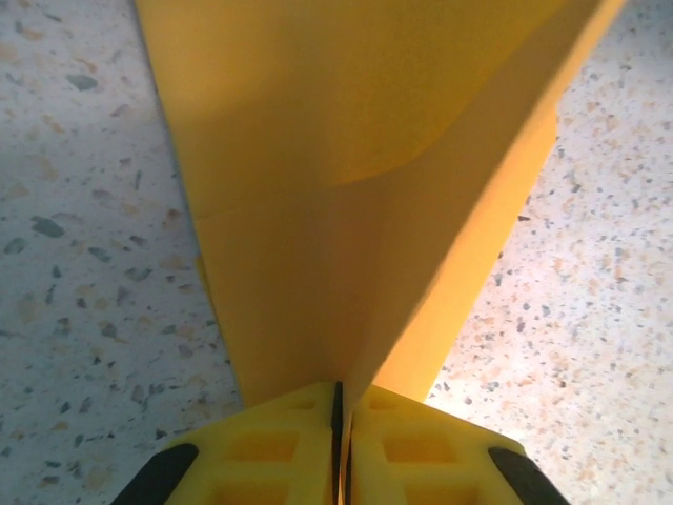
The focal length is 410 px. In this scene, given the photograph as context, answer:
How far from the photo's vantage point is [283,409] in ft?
0.244

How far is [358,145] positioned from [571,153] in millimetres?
65

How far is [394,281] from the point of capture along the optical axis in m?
0.100

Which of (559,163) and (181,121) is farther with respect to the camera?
(559,163)

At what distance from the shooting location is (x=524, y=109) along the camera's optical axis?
0.351 feet

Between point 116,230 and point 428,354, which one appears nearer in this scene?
point 116,230

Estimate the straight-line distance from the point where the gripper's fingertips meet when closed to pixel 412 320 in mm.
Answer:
26

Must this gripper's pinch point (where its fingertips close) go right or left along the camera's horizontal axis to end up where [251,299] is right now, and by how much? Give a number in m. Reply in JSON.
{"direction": "left", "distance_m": 0.019}

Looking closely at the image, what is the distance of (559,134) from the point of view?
11.3cm

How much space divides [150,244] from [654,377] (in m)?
0.166

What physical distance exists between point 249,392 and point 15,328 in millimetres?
45

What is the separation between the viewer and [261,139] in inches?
3.35

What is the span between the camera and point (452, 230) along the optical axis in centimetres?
10.3

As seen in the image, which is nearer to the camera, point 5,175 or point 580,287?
point 5,175

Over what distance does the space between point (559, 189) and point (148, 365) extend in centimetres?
11.4

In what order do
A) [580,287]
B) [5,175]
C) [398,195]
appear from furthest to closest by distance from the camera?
[580,287] > [398,195] > [5,175]

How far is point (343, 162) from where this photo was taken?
0.093 metres

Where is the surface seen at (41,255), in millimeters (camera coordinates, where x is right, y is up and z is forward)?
(-53, -1, 73)

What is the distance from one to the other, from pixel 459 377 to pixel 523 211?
48mm

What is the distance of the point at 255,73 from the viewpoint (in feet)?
0.271

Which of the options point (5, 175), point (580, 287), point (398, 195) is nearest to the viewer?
point (5, 175)

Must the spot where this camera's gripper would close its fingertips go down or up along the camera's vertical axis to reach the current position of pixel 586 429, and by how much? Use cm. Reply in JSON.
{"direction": "down", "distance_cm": 2.3}

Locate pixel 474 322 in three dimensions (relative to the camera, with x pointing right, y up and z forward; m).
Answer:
(0.037, -0.019, 0.110)

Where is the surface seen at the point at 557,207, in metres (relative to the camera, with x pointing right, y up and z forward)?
(0.063, 0.013, 0.115)

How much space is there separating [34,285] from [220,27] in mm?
59

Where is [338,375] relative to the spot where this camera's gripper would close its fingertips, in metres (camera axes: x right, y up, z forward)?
(-0.001, 0.005, 0.003)

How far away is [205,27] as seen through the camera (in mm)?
77
